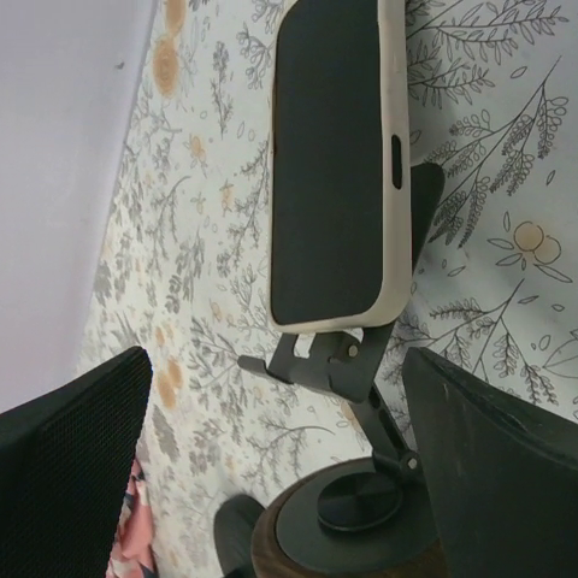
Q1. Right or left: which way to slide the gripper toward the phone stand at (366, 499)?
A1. Right, I think.

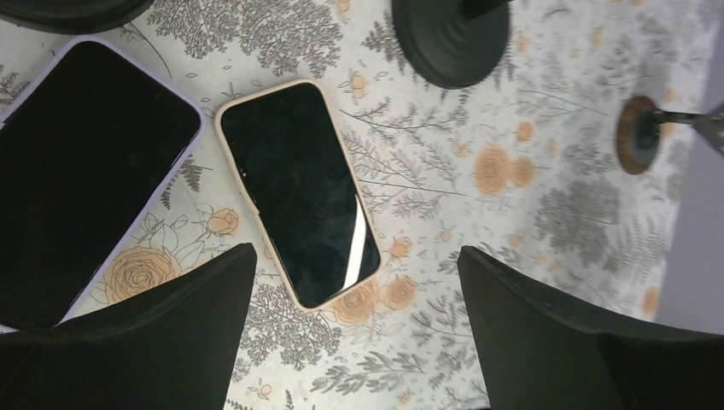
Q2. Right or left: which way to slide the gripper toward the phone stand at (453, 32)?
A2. Right, I think.

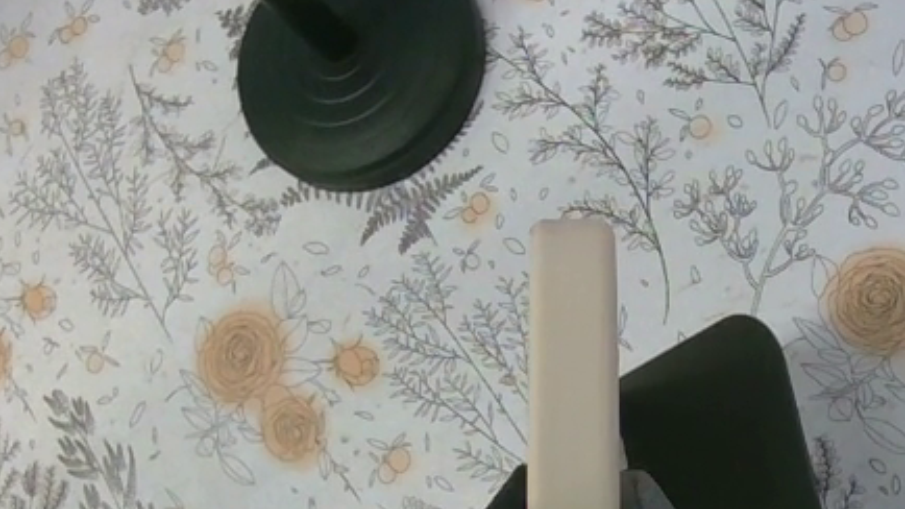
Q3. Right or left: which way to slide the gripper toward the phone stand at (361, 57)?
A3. Left, I think.

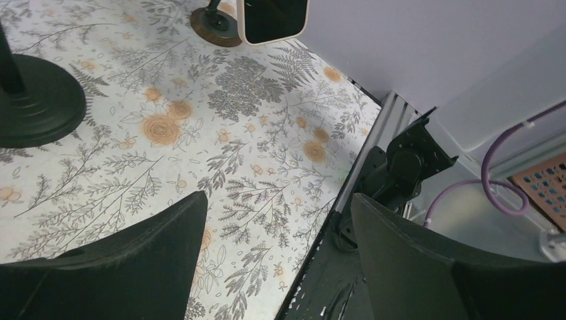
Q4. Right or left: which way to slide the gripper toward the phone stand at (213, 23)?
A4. Left, I think.

